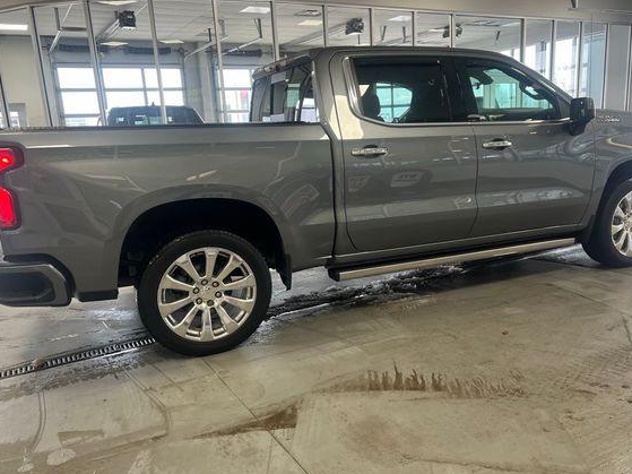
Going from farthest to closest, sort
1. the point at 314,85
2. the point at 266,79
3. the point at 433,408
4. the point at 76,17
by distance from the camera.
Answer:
the point at 76,17
the point at 266,79
the point at 314,85
the point at 433,408

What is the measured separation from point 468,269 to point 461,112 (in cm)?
168

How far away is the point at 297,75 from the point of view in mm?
3750

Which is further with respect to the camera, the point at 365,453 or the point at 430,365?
the point at 430,365

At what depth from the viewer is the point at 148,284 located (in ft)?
10.0

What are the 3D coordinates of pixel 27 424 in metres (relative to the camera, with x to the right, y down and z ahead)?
(-1.41, 0.92, 2.65)

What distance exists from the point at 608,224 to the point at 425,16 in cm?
794

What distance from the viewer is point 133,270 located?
10.8 feet

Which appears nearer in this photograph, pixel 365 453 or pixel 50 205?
pixel 365 453

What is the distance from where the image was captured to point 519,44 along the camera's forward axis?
12.1m

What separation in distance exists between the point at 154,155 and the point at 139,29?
32.2ft

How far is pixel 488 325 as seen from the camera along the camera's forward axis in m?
3.57

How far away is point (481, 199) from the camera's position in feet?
12.5

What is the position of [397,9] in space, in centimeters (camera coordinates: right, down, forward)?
(158, -439, 1038)

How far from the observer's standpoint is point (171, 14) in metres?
10.5

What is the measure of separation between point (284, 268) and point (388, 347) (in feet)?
2.71

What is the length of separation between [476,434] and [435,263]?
5.28 ft

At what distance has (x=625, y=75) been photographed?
14.1 m

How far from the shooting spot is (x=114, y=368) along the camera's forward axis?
3254 mm

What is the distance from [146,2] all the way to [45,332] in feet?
23.8

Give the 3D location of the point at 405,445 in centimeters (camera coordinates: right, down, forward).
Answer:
(39, 90, 230)

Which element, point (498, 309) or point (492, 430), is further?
point (498, 309)

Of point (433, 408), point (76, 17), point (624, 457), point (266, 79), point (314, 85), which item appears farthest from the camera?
point (76, 17)
